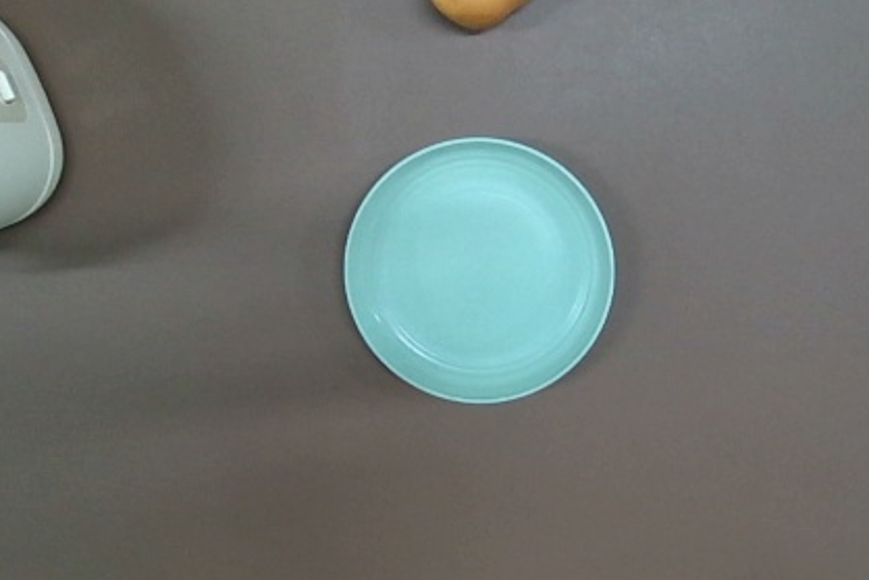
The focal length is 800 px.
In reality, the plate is 19.5 cm wide.
